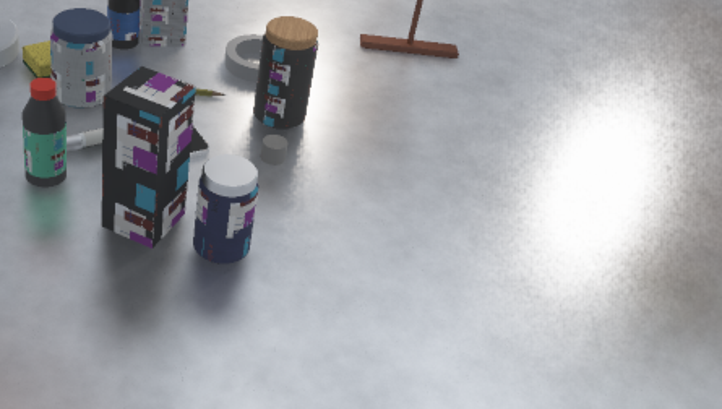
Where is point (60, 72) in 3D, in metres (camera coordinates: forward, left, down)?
(1.195, 0.406, -0.179)

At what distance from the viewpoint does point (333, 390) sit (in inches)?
36.90

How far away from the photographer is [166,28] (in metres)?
1.382

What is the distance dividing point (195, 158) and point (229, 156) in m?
0.191

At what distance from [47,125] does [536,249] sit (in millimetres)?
614

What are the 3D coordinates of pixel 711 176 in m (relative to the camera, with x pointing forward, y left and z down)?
(1.379, -0.490, -0.042)

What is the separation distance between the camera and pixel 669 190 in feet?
4.364

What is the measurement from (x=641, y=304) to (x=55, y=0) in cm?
99.7

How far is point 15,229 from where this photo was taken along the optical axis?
102.4 cm

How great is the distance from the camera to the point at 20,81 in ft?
4.124

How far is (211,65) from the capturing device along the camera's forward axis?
1381 mm

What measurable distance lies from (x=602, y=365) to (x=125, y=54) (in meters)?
0.804

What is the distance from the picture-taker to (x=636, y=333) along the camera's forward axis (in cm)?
109.0

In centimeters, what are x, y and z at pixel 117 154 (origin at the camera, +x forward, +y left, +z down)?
(98.2, 26.7, -5.4)

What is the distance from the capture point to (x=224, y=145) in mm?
1227

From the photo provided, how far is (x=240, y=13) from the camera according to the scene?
5.008ft
